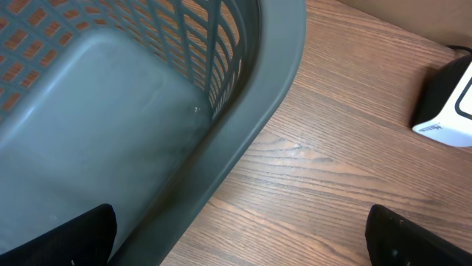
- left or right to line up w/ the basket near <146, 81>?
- My answer: left.
